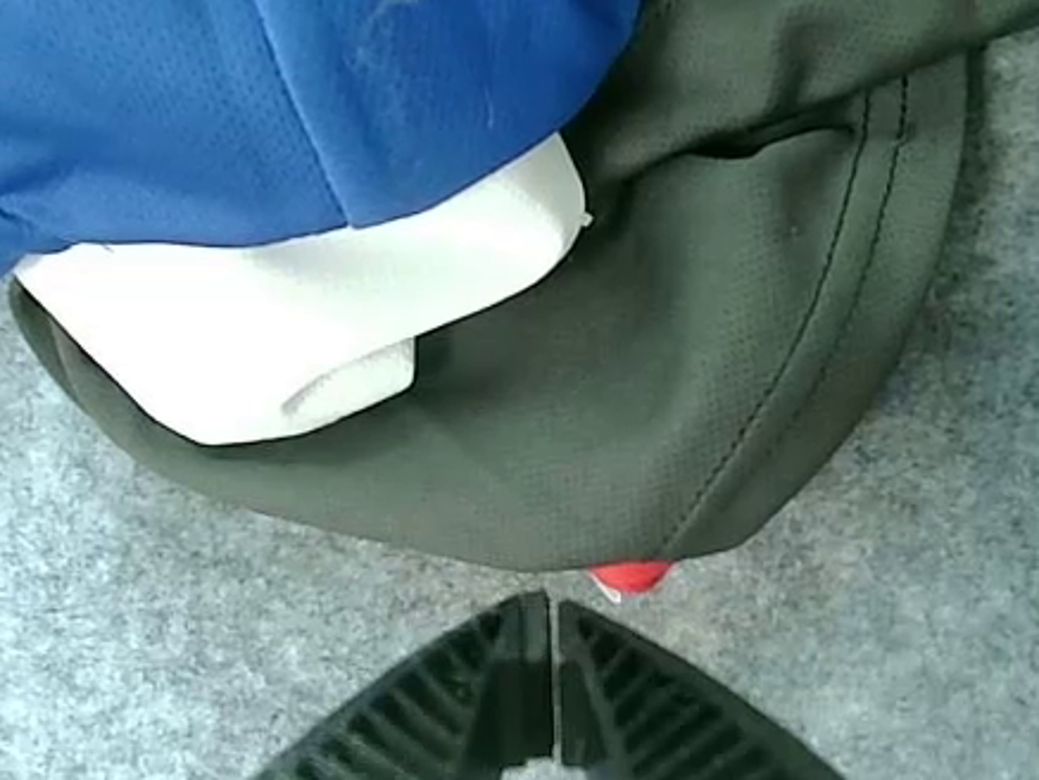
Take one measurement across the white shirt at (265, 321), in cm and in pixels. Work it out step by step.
Actual size: about 8.4 cm
Endpoints: (95, 362), (565, 252)
Apparent size = sqrt((565 - 95)^2 + (362 - 252)^2) = 483 px
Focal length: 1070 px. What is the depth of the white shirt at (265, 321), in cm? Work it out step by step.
Depth = focal length * actual size / apparent size = 1070 * 8.4 / 483 = 18.6 cm
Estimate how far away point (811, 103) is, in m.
0.182
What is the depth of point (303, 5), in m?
0.134
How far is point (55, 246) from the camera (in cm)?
16.7
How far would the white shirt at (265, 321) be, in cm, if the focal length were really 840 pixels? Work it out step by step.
Depth = focal length * actual size / apparent size = 840 * 8.4 / 483 = 14.6 cm
